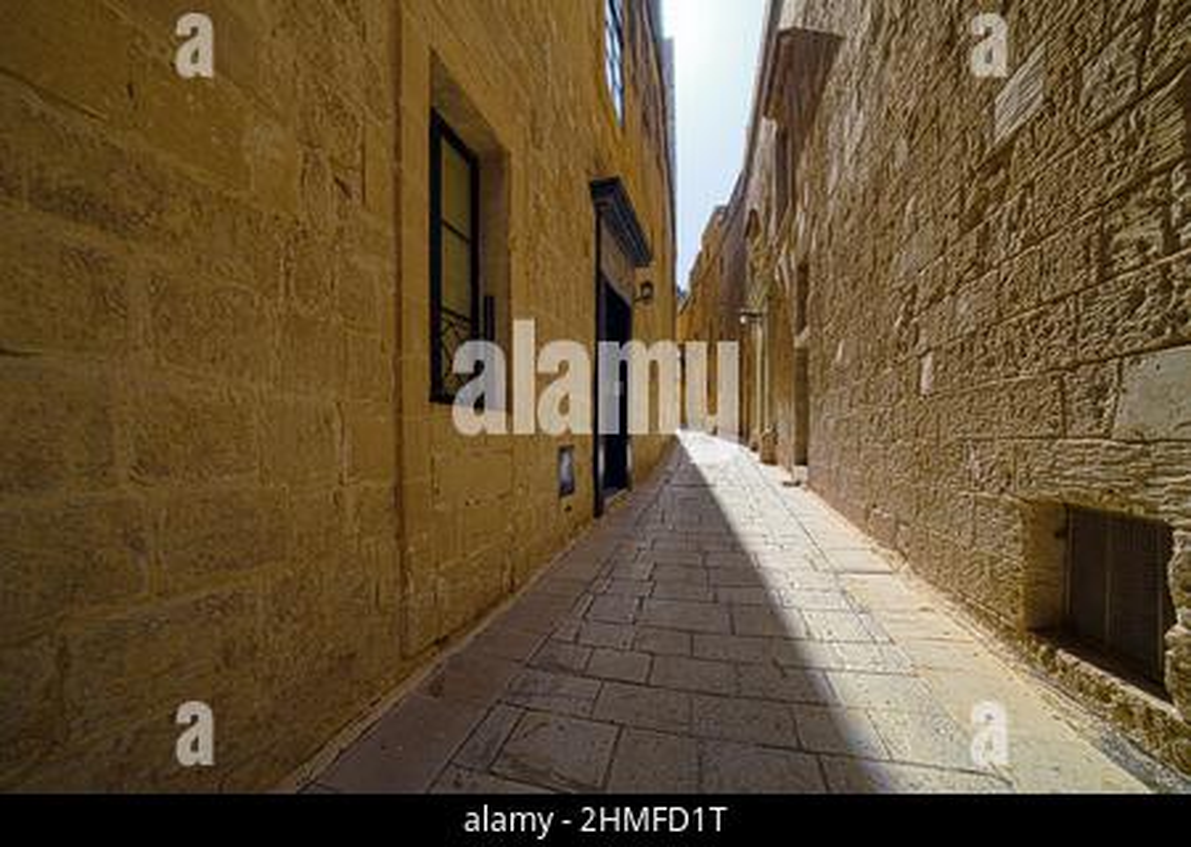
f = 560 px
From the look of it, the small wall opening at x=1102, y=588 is 69.4 in from the camera.
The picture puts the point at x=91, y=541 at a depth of 43.8 in.
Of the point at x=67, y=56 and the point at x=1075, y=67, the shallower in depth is the point at x=67, y=56.
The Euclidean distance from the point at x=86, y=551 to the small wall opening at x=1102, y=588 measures 105.9 in.
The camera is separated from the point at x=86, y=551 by 43.7 in.
